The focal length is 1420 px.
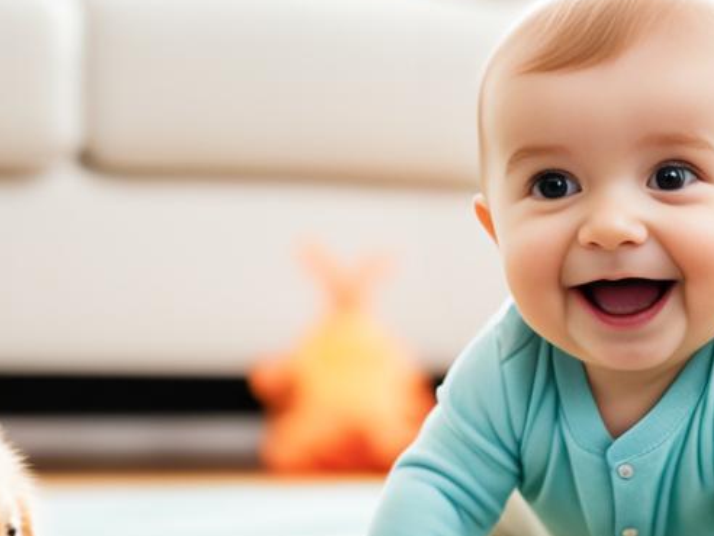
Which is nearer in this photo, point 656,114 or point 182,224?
point 656,114

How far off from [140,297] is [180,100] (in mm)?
336

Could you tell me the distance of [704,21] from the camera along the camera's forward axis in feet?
3.11

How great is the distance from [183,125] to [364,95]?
320 millimetres

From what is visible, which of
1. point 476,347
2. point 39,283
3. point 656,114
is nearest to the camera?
point 656,114

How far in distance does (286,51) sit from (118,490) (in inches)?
31.3

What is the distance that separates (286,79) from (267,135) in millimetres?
101

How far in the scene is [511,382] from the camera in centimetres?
104

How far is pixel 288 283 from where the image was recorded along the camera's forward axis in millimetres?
2498

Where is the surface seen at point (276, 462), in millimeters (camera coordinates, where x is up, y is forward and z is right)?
(-361, 2628, -150)

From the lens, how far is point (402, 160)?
2539 millimetres

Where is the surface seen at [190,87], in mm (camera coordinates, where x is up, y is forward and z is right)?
(301, 2407, -279)

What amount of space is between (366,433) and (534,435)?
1.55 m

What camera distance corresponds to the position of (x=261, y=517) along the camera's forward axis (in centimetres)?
186

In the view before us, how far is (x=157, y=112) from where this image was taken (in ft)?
7.86

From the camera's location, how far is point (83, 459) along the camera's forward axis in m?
2.78

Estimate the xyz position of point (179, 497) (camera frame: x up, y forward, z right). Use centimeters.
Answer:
(-34, 210, -26)

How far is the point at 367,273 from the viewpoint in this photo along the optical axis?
2528mm

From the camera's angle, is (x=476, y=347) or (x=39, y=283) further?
(x=39, y=283)

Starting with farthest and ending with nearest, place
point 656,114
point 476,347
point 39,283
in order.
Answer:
1. point 39,283
2. point 476,347
3. point 656,114

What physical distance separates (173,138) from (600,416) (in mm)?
1516

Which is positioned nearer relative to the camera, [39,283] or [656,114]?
[656,114]

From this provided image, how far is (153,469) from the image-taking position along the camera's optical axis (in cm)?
260
